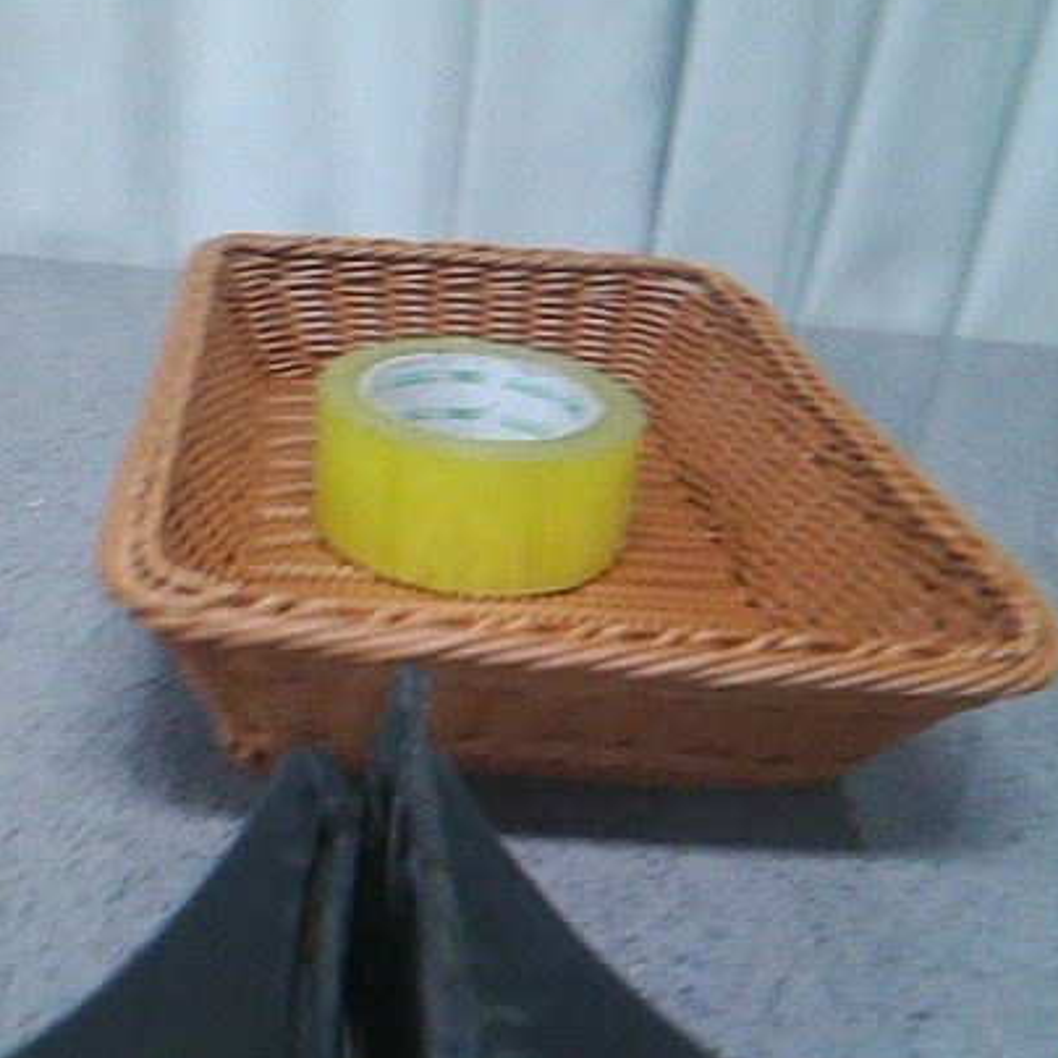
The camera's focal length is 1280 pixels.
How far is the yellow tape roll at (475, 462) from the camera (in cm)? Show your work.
Actual size: about 10.3 cm
Edges: (319, 462), (633, 469)
Size in the image = sqrt((633 - 319)^2 + (469 - 462)^2) = 314 px
Distance from the camera = focal length * actual size / size in the image = 1280 * 10.3 / 314 = 42.0 cm
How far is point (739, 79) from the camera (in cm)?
70.3
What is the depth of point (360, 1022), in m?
0.098
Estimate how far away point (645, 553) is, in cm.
45.9
